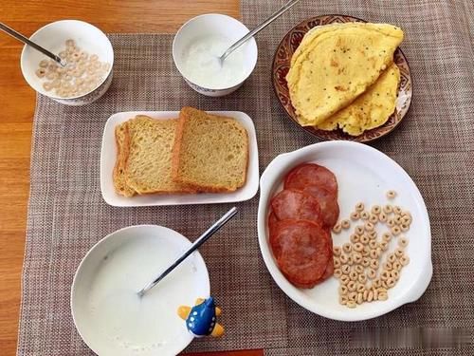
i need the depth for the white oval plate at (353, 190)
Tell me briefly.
0.974 m from the camera.
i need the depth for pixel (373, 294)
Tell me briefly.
Somewhere near 0.914 m.
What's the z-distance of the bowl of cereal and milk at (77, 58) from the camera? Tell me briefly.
Around 0.997 m.
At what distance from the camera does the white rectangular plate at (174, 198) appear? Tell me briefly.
The depth is 0.943 m.
